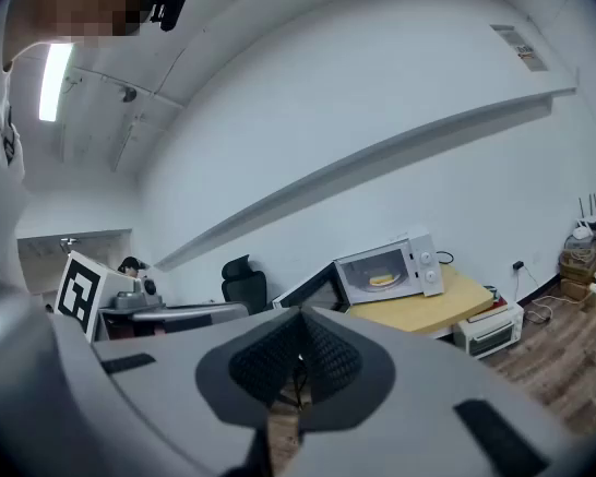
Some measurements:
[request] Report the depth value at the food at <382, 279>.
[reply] Around 739 millimeters.
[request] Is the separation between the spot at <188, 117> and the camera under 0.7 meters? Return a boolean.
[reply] False
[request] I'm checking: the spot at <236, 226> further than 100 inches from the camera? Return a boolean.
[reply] False
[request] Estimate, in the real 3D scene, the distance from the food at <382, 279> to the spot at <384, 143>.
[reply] Around 787 millimeters.
